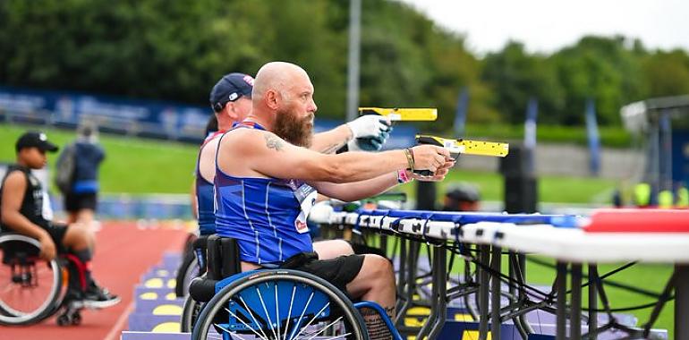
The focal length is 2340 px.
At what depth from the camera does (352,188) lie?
1175 centimetres

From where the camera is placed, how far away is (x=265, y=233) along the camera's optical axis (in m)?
10.2

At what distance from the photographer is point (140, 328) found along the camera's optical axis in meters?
14.2

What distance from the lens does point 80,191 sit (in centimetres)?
3121

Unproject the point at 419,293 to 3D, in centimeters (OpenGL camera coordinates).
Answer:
(64, -105, -1992)

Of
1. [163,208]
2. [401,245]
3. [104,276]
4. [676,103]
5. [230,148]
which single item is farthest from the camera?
[163,208]

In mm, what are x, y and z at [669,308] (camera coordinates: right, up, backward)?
(2477, -1053, -17784)

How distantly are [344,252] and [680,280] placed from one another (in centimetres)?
293

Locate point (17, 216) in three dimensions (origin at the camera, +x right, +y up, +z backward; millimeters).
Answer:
(-2469, -348, -17632)

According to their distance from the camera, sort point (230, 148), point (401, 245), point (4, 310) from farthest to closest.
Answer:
point (4, 310) → point (401, 245) → point (230, 148)

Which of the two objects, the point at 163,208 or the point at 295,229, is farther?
the point at 163,208

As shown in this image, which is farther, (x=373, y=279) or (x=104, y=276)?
(x=104, y=276)

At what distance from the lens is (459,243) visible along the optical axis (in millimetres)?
10118

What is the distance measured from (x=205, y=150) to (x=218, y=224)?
306 cm

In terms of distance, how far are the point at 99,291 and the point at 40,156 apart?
1.26 meters

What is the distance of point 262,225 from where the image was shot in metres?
10.2

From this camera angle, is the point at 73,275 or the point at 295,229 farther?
the point at 73,275

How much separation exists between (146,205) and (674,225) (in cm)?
6106

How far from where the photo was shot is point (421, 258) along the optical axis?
78.6 feet

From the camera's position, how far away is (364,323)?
9570 mm

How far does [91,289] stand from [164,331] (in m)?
5.57

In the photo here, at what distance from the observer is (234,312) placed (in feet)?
31.7

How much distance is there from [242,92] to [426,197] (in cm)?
3466
